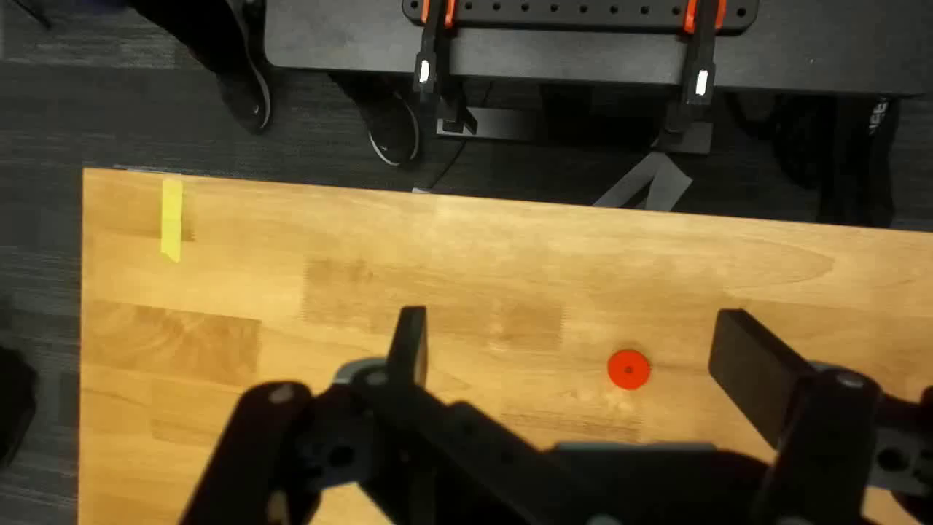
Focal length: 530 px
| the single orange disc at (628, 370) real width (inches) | 1.5 |
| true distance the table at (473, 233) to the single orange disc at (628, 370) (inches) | 7.7 |
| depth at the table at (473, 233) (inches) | 20.6 |
